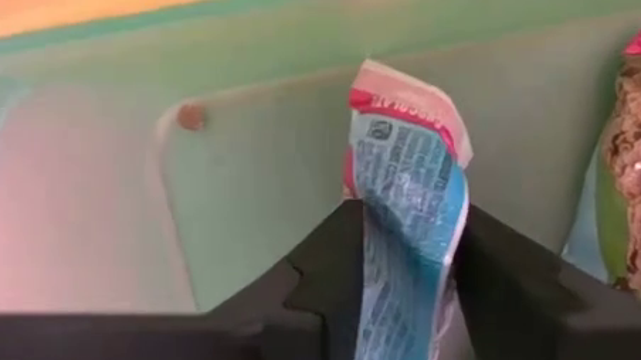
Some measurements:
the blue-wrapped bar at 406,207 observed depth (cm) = 9
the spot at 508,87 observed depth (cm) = 12
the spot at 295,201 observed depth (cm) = 13
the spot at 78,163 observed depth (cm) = 14
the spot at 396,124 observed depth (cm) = 10
